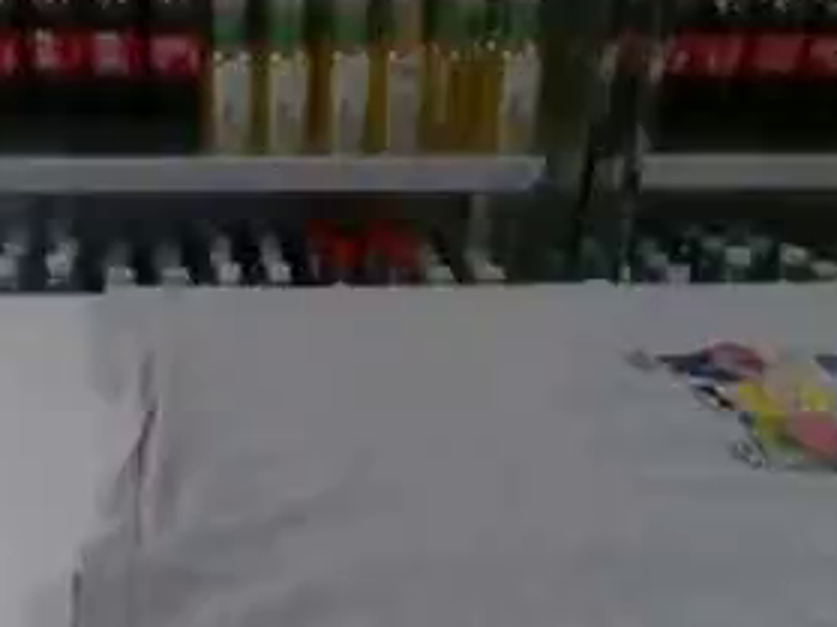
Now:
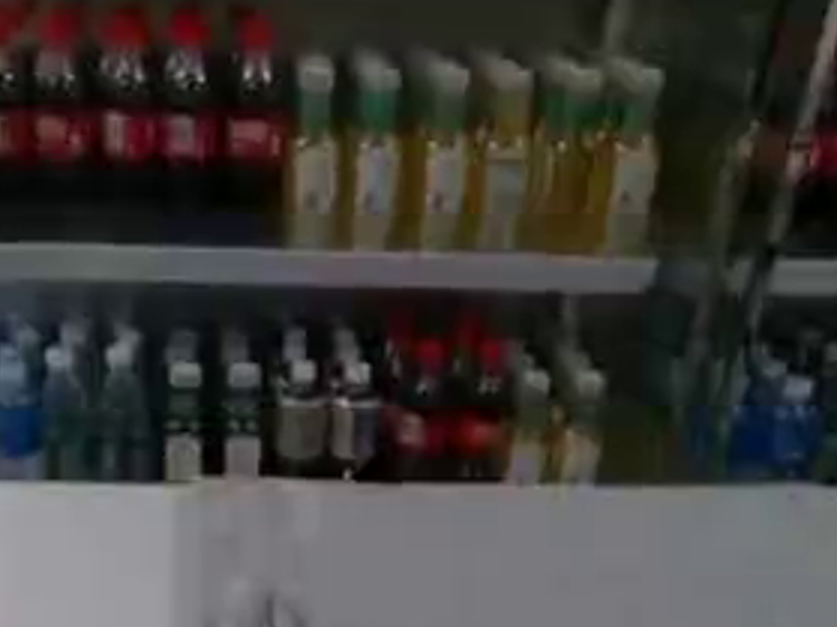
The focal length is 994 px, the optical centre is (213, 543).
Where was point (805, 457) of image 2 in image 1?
hidden
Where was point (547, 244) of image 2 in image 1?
[445, 147]
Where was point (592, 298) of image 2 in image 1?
[488, 197]
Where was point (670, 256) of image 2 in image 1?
[554, 155]
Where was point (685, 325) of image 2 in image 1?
[576, 223]
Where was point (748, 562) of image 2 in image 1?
[537, 329]
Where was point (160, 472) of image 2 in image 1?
hidden
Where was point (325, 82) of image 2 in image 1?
out of view
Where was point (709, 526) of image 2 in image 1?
[513, 310]
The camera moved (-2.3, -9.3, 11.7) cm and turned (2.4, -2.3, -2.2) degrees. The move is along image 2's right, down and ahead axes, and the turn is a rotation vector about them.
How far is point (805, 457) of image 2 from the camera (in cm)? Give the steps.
In image 1: hidden, so can't triangulate
Estimated depth: about 126.5 cm
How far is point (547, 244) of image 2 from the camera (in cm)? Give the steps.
In image 1: (445, 147)
Lens distortion: small
Without the rotation = (445, 147) rotated by (-2.4, 2.3, 2.2) degrees = (498, 200)
Shift in x = 498 - 547 = -49 px
Pixels from centre = 498 - 213 = 285 px
Depth = (focal length * move right - pixels from centre * move ahead) / shift = (994 * (-2.3) - 285 * 11.7) / (-49) = (-2286.2 - 3334.5) / (-49) = -5620.7 / (-49) = 114.7 cm
